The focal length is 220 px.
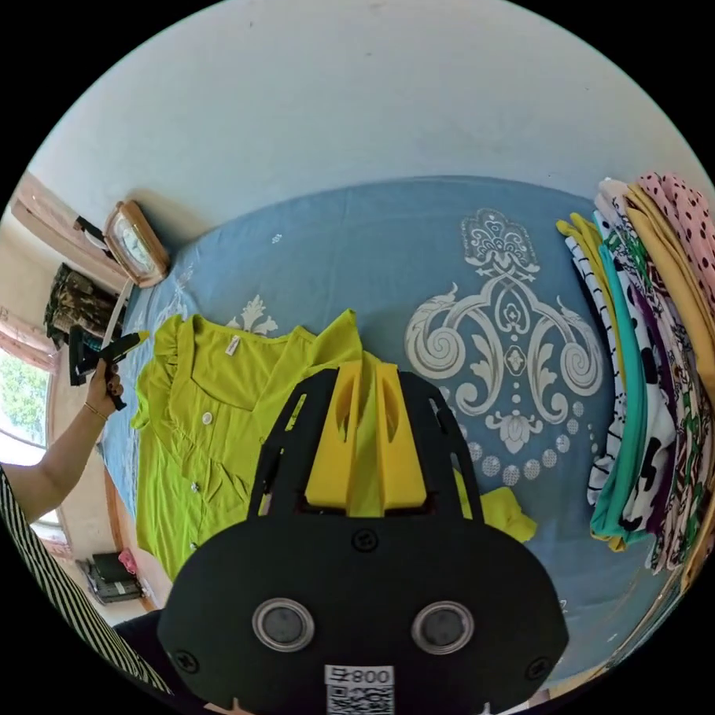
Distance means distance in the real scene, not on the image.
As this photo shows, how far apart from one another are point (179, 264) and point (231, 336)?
2.293 ft

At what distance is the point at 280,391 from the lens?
347 millimetres

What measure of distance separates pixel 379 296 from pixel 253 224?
1.750 ft

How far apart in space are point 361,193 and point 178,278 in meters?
0.78

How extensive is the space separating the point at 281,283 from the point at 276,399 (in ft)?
0.80

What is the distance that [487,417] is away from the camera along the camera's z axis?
243 mm

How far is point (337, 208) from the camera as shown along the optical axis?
1.496ft

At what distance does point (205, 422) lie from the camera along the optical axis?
0.39 m

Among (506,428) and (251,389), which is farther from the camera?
(251,389)

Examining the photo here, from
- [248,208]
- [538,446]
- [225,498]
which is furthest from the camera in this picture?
[248,208]

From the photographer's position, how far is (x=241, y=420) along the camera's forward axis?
0.36 m

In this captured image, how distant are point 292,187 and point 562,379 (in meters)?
0.77

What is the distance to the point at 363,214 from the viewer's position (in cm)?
42.0

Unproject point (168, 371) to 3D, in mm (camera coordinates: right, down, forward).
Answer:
(-522, 32, 476)

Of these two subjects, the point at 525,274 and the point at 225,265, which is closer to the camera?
the point at 525,274

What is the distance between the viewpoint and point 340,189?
1.576 feet

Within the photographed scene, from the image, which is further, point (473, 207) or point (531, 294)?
point (473, 207)

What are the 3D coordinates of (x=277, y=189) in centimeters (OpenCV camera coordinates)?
(-24.7, -51.5, 53.6)

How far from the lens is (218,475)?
13.63 inches

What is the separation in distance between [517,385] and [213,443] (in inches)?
21.25

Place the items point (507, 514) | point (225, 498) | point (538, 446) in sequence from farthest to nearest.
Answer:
1. point (225, 498)
2. point (538, 446)
3. point (507, 514)

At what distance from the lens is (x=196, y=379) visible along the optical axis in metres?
0.45

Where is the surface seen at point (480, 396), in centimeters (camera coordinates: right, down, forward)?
(15.9, 4.8, 25.5)
